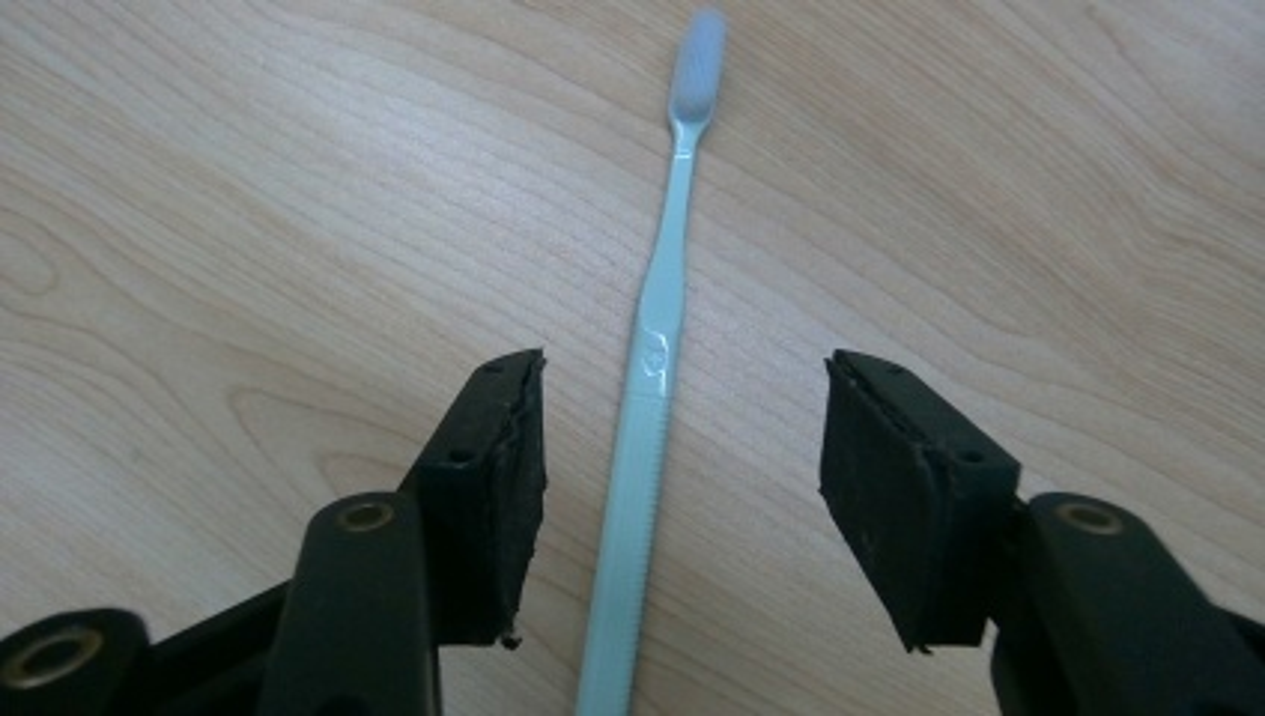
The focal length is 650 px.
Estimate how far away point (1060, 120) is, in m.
0.187
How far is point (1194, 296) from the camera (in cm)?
18.3
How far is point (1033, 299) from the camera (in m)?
0.180
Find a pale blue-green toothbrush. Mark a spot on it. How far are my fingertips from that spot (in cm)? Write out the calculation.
Where the fingertips would meet: at (682, 395), depth ≈ 11.2 cm
Pale blue-green toothbrush: at (666, 299), depth ≈ 17.1 cm
Forward = object depth - fingertip depth = 17.1 - 11.2 = 5.9 cm
Right of the fingertips ≈ 0.1 cm
Down from the fingertips ≈ -2.2 cm
Straight-line distance = √(forward² + right² + down²) = √(5.9² + 0.1² + (-2.2)²) = 6.3 cm
